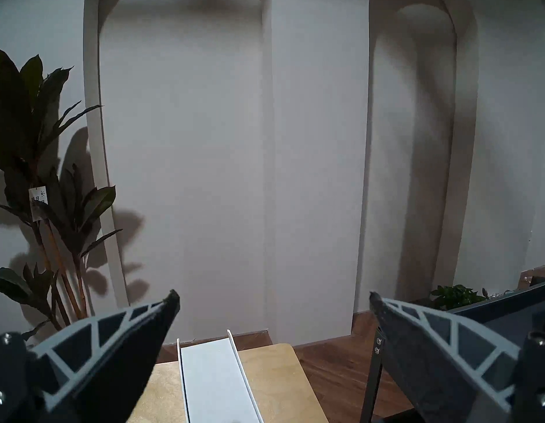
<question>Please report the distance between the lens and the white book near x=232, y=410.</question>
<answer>175 mm, roughly.</answer>
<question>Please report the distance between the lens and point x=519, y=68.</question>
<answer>1573 mm, roughly.</answer>
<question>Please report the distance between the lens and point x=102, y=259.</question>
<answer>1251 mm, roughly.</answer>
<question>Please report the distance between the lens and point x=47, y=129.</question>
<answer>1063 mm, roughly.</answer>
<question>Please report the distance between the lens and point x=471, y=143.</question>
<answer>1620 mm, roughly.</answer>
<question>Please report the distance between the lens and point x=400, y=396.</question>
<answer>1212 mm, roughly.</answer>
